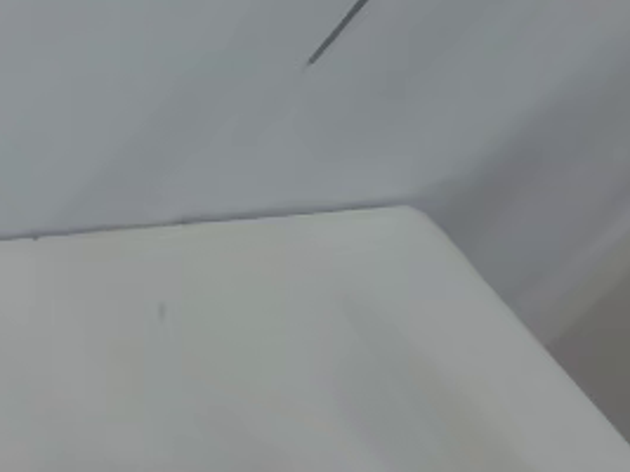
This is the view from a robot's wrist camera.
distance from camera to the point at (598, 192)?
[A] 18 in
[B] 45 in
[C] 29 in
B

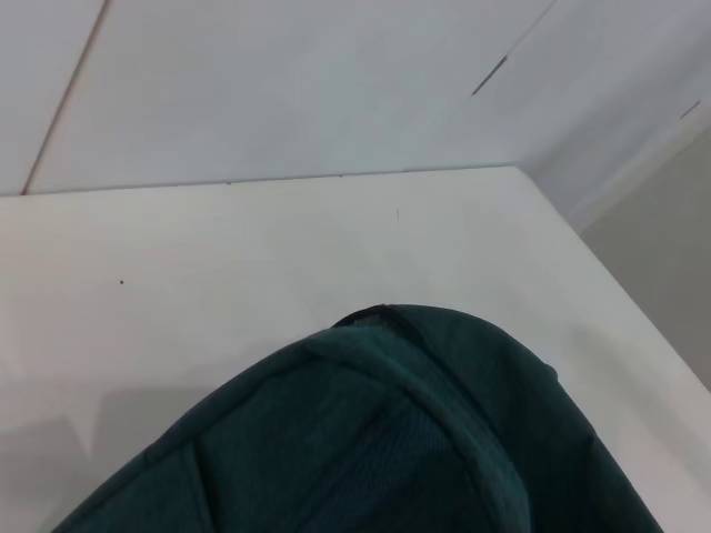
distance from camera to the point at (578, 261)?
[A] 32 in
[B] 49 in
A

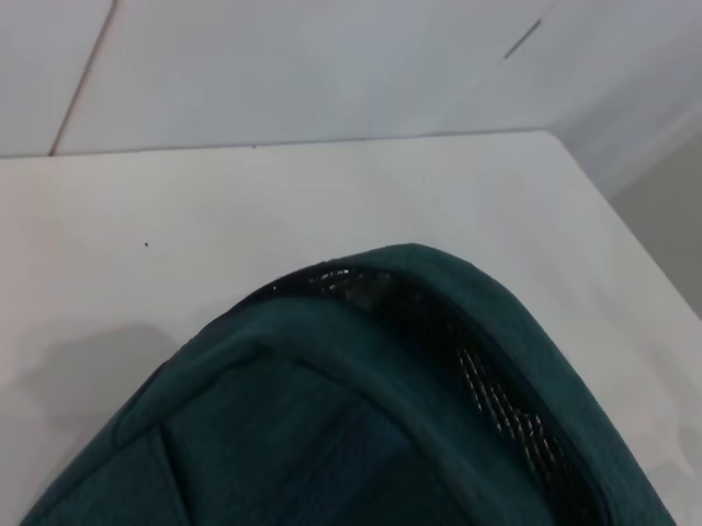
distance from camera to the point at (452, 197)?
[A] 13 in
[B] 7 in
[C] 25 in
C

